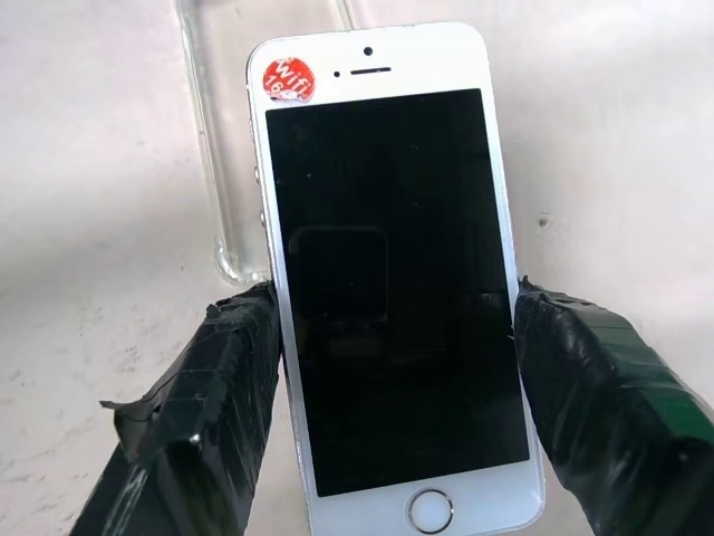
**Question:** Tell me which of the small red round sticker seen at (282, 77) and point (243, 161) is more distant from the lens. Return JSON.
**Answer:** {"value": "point (243, 161)"}

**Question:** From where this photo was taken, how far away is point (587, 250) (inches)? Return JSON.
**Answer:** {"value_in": 5.5}

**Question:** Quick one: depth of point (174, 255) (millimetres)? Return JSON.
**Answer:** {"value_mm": 138}

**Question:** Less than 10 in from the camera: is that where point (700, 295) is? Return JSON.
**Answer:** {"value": true}

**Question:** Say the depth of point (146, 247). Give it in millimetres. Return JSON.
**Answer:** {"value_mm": 139}

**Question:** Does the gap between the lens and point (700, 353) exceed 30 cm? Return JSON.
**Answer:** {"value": false}

